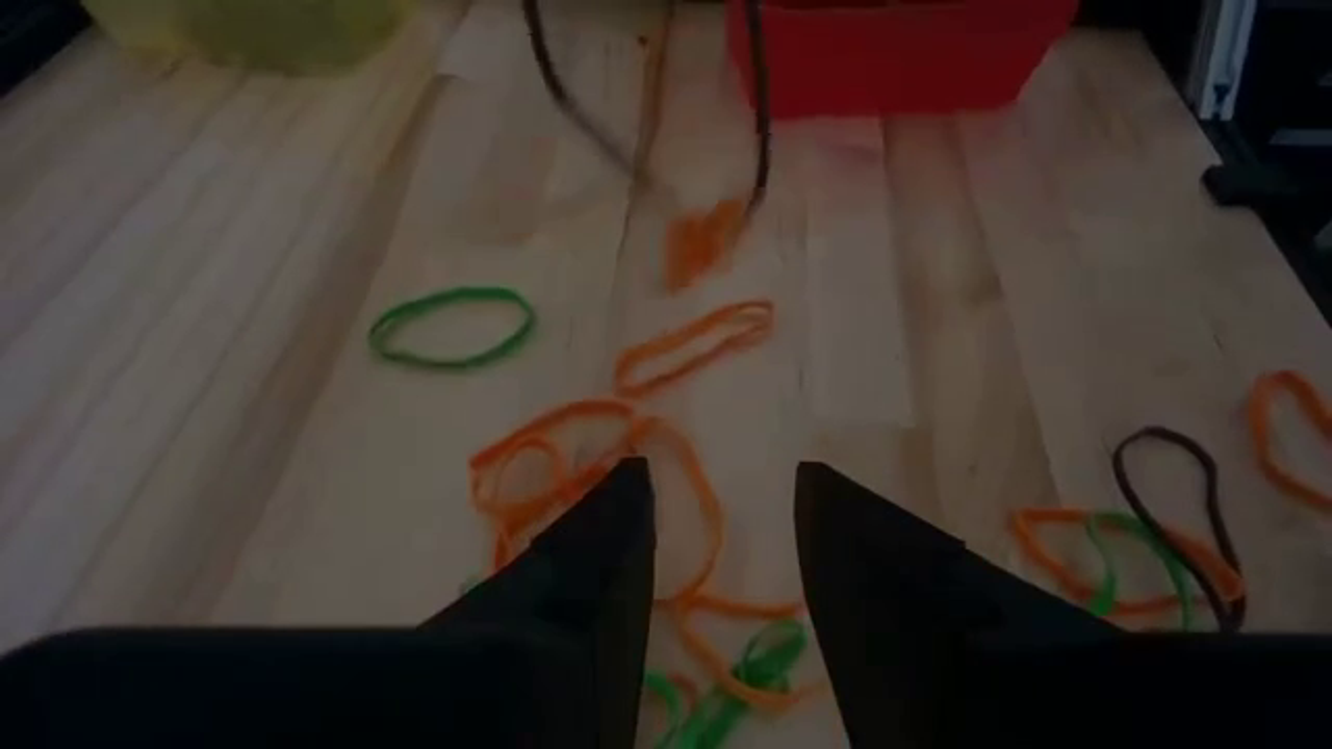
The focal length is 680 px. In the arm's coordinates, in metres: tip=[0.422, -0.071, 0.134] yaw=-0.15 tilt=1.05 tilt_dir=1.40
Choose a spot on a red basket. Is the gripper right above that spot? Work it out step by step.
Red basket: at (918, 55)
Spot straight below the gripper: (689, 712)
Gap right in the picture ~ 0.129 m
Gap up in the picture ~ 0.324 m
Picture right, in the arm's axes = (cos(yaw), sin(yaw)) = (cos(-0.15), sin(-0.15)) = (0.989, -0.149)
Picture up, in the arm's axes = (-sin(yaw), cos(yaw)) = (0.149, 0.989)
Move = gap right * picture right + gap up * picture up = 0.129 * (0.989, -0.149) + 0.324 * (0.149, 0.989) = (0.176, 0.301) m
New position = tip + move = (0.422, -0.071) + (0.176, 0.301) = (0.598, 0.230) m
Distance to move = sqrt(0.176**2 + 0.301**2) = 0.349 m
Lined up (within 0.02 m)? 0.349 >= 0.02, so no
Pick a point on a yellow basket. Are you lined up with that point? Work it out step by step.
Yellow basket: at (302, 38)
Spot straight below the gripper: (689, 712)
Gap right in the picture ~ -0.230 m
Gap up in the picture ~ 0.360 m
Picture right, in the arm's axes = (cos(yaw), sin(yaw)) = (cos(-0.15), sin(-0.15)) = (0.989, -0.149)
Picture up, in the arm's axes = (-sin(yaw), cos(yaw)) = (0.149, 0.989)
Move = gap right * picture right + gap up * picture up = -0.230 * (0.989, -0.149) + 0.360 * (0.149, 0.989) = (-0.174, 0.390) m
New position = tip + move = (0.422, -0.071) + (-0.174, 0.390) = (0.248, 0.319) m
Distance to move = sqrt((-0.174)**2 + 0.390**2) = 0.427 m
Lined up (within 0.02 m)? 0.427 >= 0.02, so no
